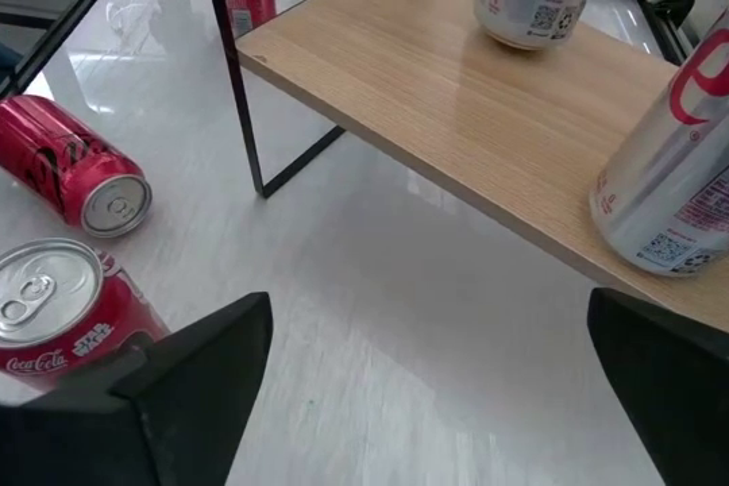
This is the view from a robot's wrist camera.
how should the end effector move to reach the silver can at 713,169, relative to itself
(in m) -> I'd say 0.102 m right, 0.026 m up and 0.057 m forward.
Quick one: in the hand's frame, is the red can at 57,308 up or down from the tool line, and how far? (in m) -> For the arm to point straight at the red can at 57,308, its up/down shift in the end effector's frame is 0.038 m down.
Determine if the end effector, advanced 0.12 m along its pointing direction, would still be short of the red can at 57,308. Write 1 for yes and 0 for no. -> 0
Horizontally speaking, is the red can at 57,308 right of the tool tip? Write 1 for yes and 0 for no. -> 0
